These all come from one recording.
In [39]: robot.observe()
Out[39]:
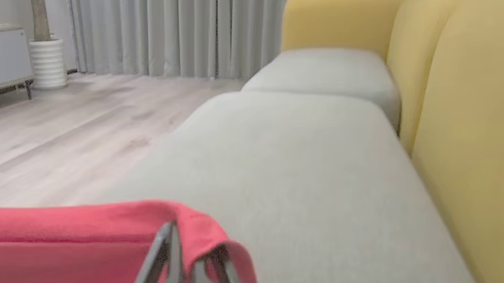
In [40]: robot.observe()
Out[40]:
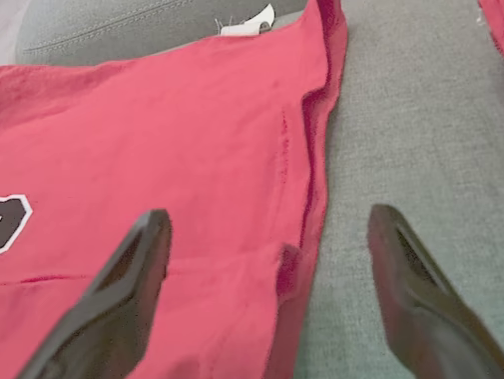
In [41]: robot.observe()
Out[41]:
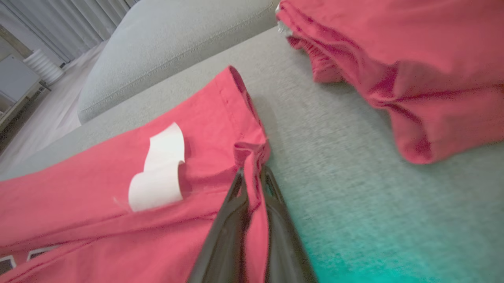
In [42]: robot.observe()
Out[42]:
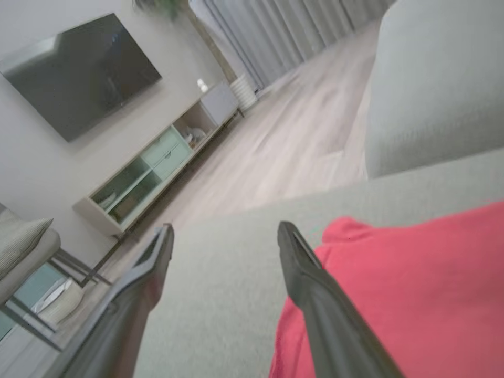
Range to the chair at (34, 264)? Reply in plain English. The chair at (34, 264) sits about 1.12 metres away.
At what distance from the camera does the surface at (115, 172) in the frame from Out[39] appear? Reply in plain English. The camera is 1.59 metres from the surface at (115, 172) in the frame from Out[39].
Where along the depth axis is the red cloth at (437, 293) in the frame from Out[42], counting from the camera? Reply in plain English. It's 0.11 metres away.
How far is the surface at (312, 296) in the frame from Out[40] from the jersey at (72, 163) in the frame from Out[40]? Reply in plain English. I'd say 0.15 metres.
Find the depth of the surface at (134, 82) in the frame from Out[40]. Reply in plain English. It's 0.30 metres away.
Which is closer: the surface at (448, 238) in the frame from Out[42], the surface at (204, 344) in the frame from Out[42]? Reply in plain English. The closer one is the surface at (448, 238) in the frame from Out[42].
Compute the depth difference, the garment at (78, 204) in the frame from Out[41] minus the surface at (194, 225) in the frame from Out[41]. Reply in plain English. The garment at (78, 204) in the frame from Out[41] is farther by 0.03 metres.
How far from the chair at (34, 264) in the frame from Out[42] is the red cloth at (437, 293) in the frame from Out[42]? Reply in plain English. I get 1.55 metres.
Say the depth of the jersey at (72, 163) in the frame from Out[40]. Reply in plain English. About 0.25 metres from the camera.
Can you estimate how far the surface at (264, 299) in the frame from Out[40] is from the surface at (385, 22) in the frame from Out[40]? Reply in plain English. Estimated: 0.18 metres.
